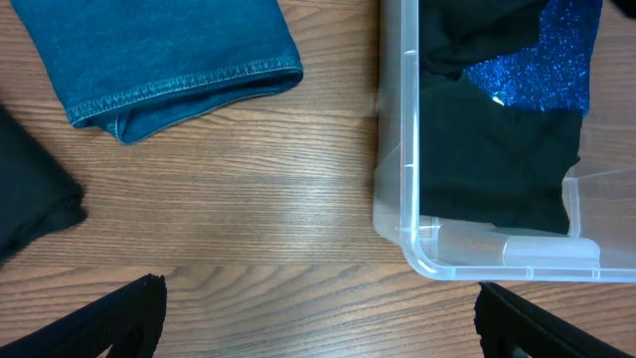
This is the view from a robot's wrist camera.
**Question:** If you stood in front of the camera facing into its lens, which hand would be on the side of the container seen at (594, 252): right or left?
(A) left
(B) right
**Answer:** A

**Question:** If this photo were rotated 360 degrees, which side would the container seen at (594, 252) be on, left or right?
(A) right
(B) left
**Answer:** A

